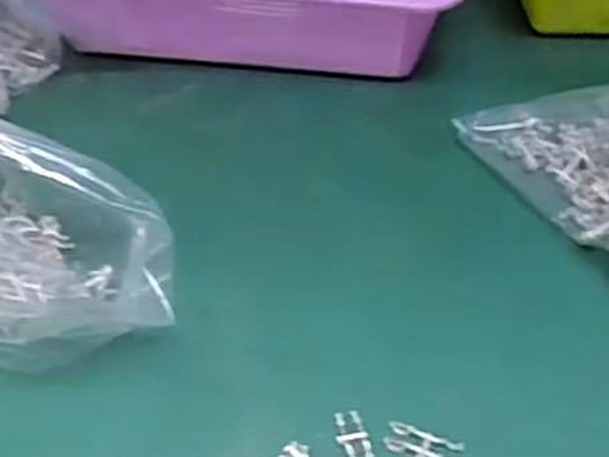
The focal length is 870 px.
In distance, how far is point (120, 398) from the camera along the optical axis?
0.41 metres

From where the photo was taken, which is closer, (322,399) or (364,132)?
(322,399)

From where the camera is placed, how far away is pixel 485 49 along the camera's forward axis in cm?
64.9

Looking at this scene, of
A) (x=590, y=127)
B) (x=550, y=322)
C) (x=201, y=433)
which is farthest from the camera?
(x=590, y=127)

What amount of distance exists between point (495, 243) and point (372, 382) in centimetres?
12.0

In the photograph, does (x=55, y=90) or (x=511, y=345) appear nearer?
(x=511, y=345)

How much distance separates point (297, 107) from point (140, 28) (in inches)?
4.56

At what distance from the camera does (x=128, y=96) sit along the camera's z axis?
0.60m

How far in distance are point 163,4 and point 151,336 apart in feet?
0.81

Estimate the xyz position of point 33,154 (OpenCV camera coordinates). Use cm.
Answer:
(-13.4, -3.6, 43.8)

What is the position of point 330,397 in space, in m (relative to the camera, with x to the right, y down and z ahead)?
(0.013, 0.082, 0.424)

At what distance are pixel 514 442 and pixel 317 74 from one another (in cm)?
32.8

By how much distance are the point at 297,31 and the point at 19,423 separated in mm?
321

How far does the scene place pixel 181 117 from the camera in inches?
22.90

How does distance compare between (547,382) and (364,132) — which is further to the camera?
(364,132)

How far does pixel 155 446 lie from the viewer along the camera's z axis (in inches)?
15.82

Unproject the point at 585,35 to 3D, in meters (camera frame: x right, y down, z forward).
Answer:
(0.214, -0.147, 0.667)

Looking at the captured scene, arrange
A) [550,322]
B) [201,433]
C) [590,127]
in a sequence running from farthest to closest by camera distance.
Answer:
[590,127]
[550,322]
[201,433]

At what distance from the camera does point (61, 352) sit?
0.42m

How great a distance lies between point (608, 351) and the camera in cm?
44.5

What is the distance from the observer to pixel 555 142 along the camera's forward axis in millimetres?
556

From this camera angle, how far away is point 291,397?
1.387 feet

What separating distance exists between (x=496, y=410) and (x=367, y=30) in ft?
0.93
